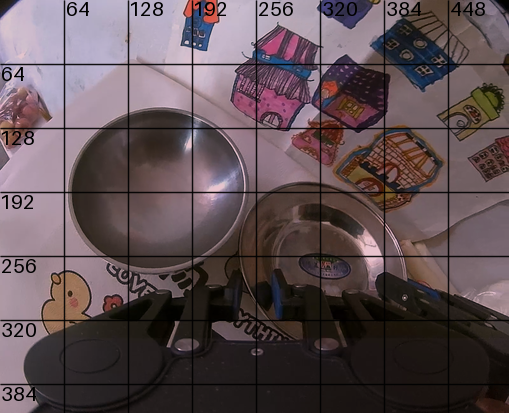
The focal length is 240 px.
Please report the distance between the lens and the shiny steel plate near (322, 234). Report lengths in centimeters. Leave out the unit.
21.5
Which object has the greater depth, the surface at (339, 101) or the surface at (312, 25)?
surface at (339, 101)
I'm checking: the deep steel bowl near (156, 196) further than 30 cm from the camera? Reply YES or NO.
NO.
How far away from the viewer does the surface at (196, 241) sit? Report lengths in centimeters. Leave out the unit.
15.5
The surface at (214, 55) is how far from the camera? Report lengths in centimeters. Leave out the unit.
20.6
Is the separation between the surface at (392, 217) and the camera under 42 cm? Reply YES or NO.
YES.
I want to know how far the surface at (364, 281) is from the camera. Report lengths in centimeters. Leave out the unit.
19.5
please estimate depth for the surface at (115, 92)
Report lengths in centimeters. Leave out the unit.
22.0
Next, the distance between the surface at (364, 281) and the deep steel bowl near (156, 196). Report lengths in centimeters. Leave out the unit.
19.1
